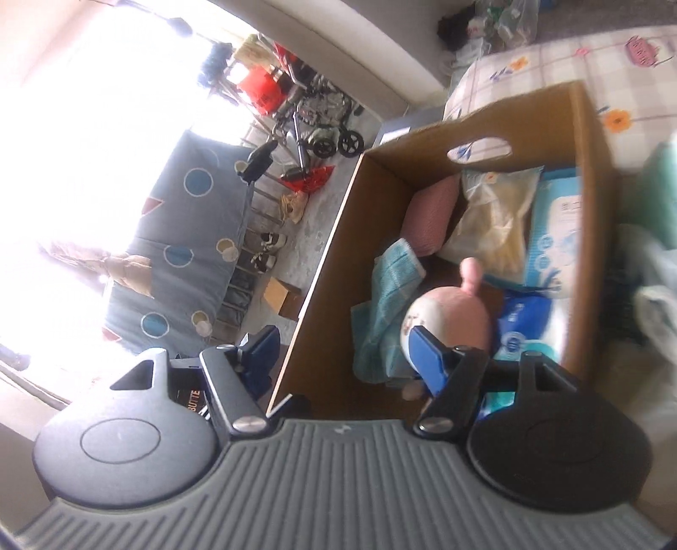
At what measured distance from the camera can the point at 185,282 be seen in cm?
214.0

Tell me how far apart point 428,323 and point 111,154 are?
2535 mm

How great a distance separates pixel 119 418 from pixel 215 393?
0.024 m

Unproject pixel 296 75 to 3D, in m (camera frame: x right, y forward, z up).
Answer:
(-0.259, 1.582, 1.021)

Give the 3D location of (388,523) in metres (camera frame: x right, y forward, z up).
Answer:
(0.007, 0.033, -0.038)

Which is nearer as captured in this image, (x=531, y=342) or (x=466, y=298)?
(x=531, y=342)

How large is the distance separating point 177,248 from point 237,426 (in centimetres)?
235.8

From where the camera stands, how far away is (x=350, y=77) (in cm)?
144.7

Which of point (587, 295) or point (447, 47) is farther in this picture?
point (447, 47)

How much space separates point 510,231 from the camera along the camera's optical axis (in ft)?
0.952

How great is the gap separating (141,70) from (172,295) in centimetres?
181.1

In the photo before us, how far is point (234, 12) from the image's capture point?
1093 mm

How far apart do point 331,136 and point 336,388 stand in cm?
206.1

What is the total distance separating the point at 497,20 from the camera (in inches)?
41.38

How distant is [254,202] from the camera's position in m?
2.357

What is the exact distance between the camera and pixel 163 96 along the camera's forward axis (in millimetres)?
1946

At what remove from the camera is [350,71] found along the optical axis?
4.696 feet

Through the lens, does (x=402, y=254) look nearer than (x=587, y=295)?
No

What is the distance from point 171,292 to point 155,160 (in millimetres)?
994

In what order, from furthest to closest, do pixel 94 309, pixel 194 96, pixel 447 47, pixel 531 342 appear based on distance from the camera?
pixel 194 96 → pixel 94 309 → pixel 447 47 → pixel 531 342

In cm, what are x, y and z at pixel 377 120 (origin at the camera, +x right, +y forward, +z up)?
(21.6, 182.6, 83.6)

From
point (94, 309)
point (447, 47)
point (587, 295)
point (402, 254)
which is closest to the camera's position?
point (587, 295)

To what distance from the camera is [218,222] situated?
7.285 feet
